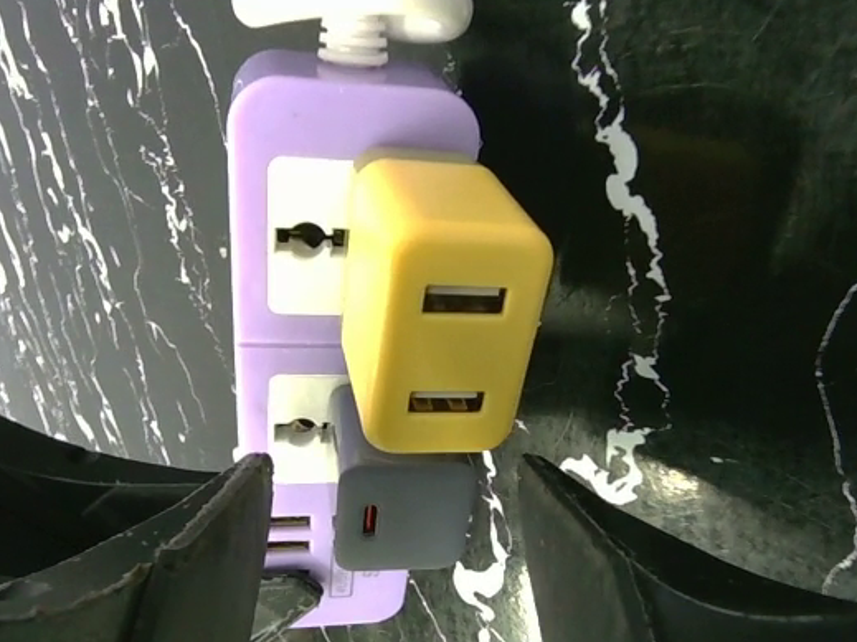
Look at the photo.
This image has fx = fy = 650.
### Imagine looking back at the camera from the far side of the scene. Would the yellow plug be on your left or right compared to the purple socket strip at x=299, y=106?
left

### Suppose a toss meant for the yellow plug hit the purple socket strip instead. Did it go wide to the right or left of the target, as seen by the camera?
left

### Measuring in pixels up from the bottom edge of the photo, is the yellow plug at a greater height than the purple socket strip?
no

